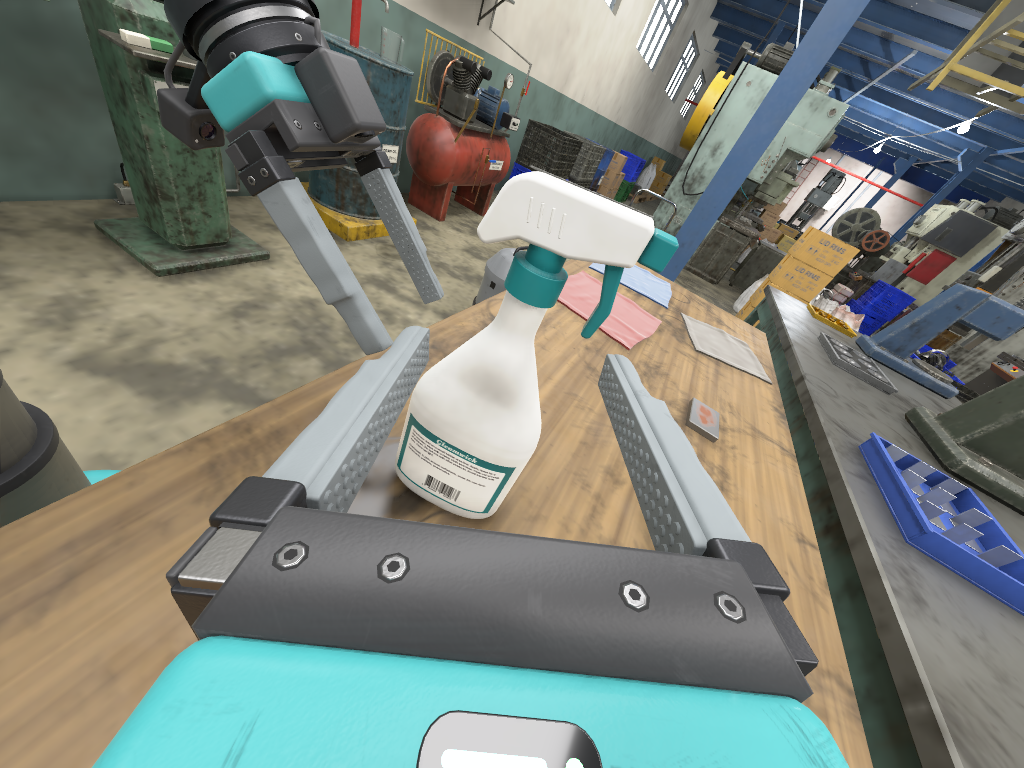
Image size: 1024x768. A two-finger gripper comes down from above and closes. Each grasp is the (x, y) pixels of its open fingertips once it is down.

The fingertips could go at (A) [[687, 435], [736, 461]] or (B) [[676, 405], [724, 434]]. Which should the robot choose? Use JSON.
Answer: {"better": "B", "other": "misses"}

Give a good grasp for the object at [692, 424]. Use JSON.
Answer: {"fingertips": [[679, 406], [721, 437]]}

